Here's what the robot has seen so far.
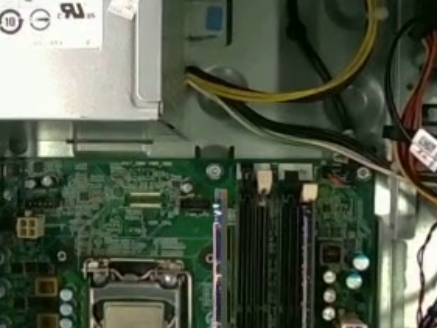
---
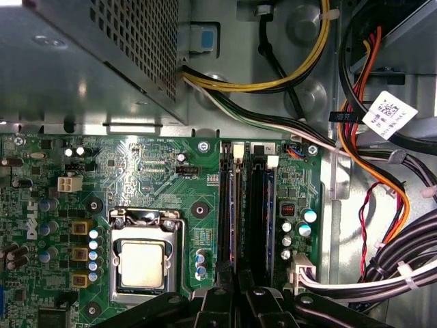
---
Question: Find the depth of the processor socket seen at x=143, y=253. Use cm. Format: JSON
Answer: {"estimate_cm": 18.1}

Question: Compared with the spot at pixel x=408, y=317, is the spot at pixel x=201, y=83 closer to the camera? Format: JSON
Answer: {"estimate": true}

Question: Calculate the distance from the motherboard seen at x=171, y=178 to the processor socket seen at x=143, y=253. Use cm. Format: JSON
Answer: {"estimate_cm": 5.3}

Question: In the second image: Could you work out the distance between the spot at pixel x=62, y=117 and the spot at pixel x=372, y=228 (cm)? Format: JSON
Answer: {"estimate_cm": 22.2}

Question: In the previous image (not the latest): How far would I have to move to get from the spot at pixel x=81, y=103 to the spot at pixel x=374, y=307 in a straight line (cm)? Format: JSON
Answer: {"estimate_cm": 20.5}

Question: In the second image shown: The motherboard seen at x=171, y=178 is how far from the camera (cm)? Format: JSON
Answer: {"estimate_cm": 18.6}

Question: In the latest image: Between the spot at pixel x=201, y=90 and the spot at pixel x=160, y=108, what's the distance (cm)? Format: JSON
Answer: {"estimate_cm": 5.2}

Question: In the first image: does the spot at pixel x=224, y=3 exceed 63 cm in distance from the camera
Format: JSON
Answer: {"estimate": false}

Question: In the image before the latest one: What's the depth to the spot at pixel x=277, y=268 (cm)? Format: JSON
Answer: {"estimate_cm": 30.0}

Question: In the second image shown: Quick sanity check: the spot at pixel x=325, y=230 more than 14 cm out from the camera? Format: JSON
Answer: {"estimate": true}

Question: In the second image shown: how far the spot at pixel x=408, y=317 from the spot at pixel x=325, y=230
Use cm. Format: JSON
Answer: {"estimate_cm": 8.9}

